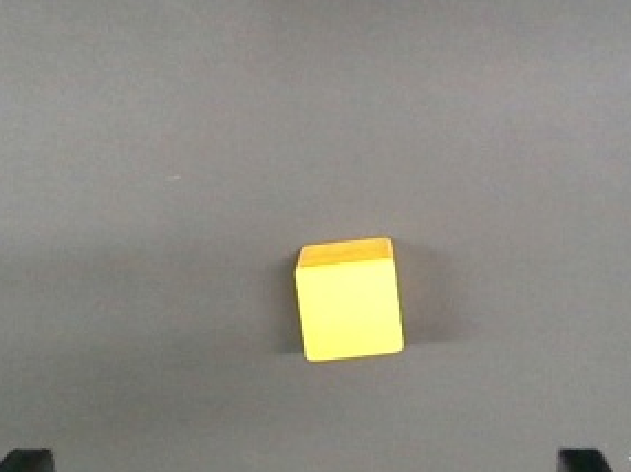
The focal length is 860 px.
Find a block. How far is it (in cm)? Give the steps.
Position in the image: (349, 301)
Edges: (296, 305), (401, 294)
Apparent size = sqrt((401 - 296)^2 + (305 - 294)^2) = 106 px
Real size ≈ 5.3 cm
Distance = focal length * real size / apparent size = 860 * 5.3 / 106 = 43.0 cm
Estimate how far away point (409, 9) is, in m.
0.460
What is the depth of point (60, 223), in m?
0.480
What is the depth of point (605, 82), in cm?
46.3
